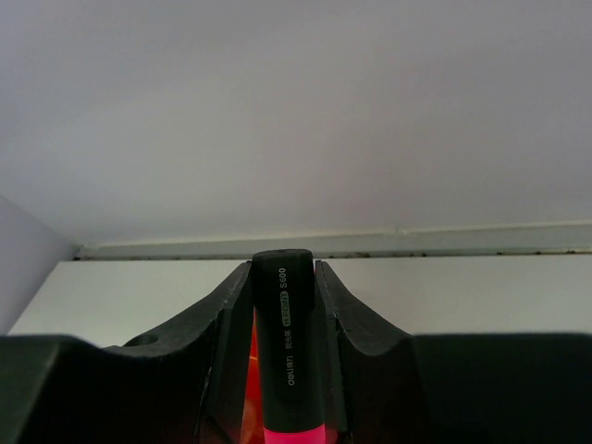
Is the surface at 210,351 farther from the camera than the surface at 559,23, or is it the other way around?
surface at 559,23
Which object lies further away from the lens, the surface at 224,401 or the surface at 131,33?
surface at 131,33
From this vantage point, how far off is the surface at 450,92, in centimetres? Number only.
24.7
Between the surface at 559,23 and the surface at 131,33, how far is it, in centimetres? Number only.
28.0
